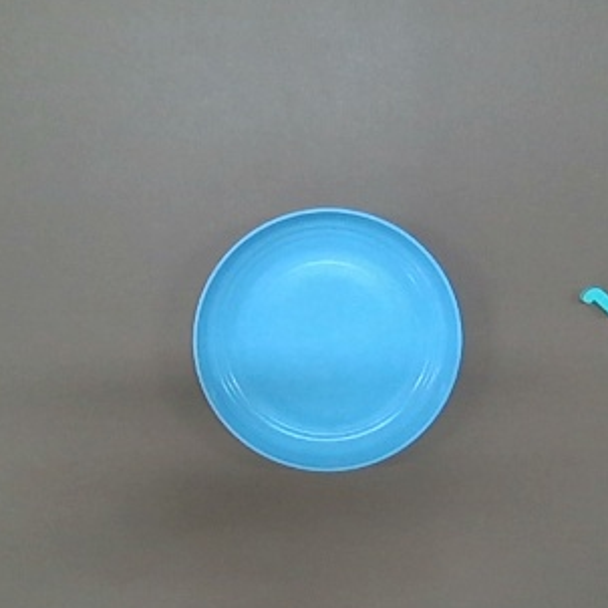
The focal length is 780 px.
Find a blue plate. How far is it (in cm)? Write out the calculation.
Pixel: (329, 317)
Endpoints: (194, 340), (462, 340)
Span in pixels = 462 - 194 = 268 px
True span ≈ 19.7 cm
Distance from the camera = focal length × true span / span in pixels = 780 × 19.7 / 268 = 57.3 cm
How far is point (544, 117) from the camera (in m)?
0.569
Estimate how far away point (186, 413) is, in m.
0.609
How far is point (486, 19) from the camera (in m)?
0.555
